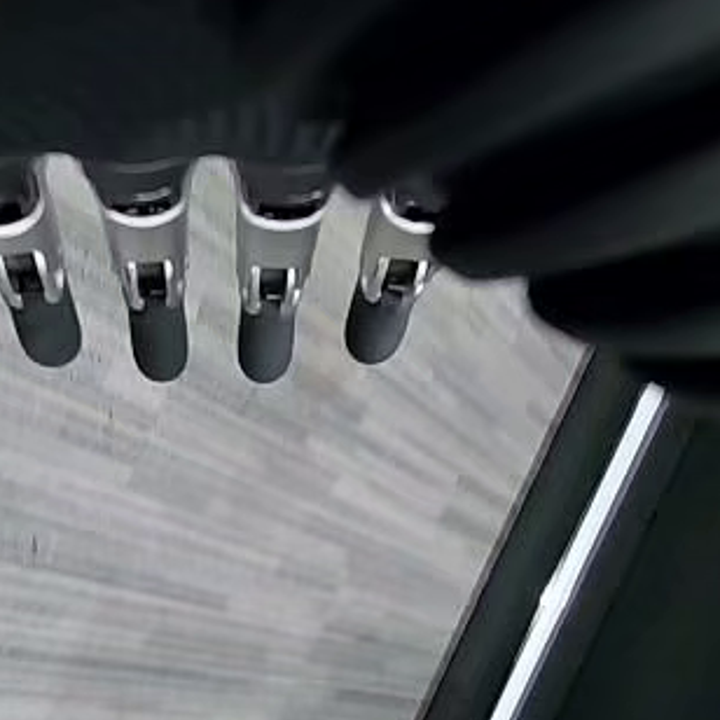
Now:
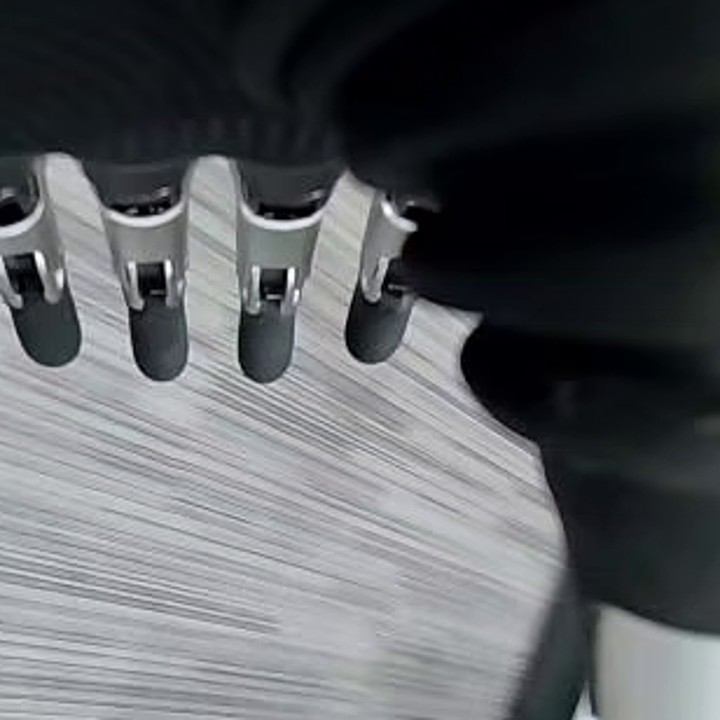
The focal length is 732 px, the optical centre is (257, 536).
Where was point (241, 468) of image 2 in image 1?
[200, 448]
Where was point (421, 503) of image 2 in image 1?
[368, 488]
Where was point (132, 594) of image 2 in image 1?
[86, 569]
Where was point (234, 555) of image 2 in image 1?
[188, 532]
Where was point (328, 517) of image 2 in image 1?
[279, 499]
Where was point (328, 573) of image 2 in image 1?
[276, 553]
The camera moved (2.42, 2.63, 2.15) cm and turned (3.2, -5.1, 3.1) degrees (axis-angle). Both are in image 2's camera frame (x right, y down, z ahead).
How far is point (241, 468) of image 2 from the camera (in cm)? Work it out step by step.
In image 1: (200, 448)
Lens distortion: small
Corrected for the turn = (200, 448) rotated by (-3.2, 5.1, -3.1) degrees = (262, 491)
Shift in y = 491 - 468 = 23 px
Pixels from centre = 491 - 536 = -45 px
Depth = (focal length * move down - pixels from centre * move ahead) / shift = (732 * 2.63 - (-45) * 2.15) / 23 = (1925.16 - (-96.75)) / 23 = 2021.91 / 23 = 87.9 cm
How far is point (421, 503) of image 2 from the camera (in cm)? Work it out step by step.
In image 1: (368, 488)
Lens distortion: small
Corrected for the turn = (368, 488) rotated by (-3.2, 5.1, -3.1) degrees = (434, 521)
Shift in y = 521 - 503 = 18 px
Pixels from centre = 521 - 536 = -15 px
Depth = (focal length * move down - pixels from centre * move ahead) / shift = (732 * 2.63 - (-15) * 2.15) / 18 = (1925.16 - (-32.25)) / 18 = 1957.41 / 18 = 108.7 cm
